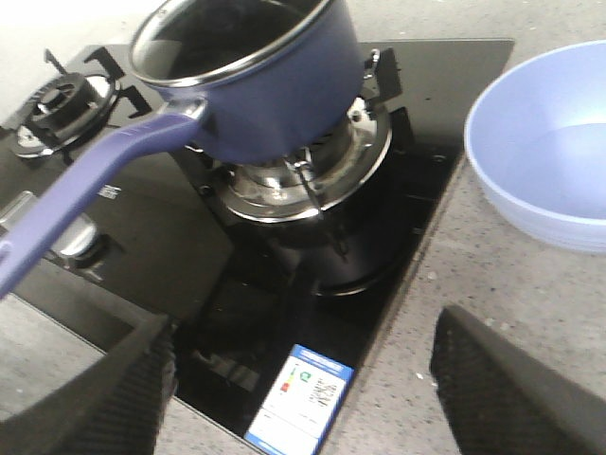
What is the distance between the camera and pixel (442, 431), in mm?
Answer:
261 millimetres
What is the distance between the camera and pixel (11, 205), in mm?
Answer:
504 millimetres
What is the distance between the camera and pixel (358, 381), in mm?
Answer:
294 millimetres
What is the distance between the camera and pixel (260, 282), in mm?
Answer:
366 millimetres
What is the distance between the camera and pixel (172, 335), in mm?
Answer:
366 millimetres
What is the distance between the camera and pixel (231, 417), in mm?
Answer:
306 millimetres
